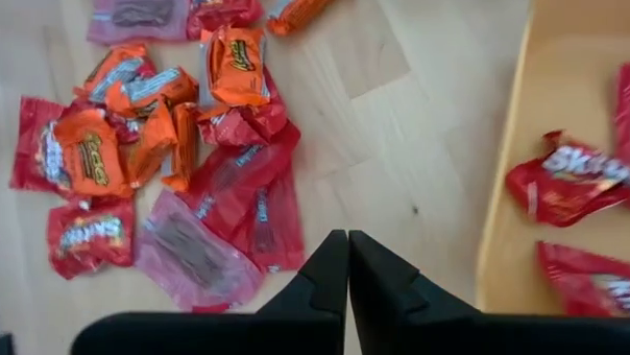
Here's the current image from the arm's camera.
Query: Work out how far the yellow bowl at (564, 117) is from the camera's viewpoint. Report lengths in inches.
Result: 8.1
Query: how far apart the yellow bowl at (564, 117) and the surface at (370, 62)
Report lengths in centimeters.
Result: 13.0
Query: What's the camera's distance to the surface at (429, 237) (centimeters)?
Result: 22.0
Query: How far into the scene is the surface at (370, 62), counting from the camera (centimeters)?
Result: 24.8
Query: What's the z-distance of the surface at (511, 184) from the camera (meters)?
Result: 0.200
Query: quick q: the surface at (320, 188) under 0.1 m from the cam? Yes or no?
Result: No.
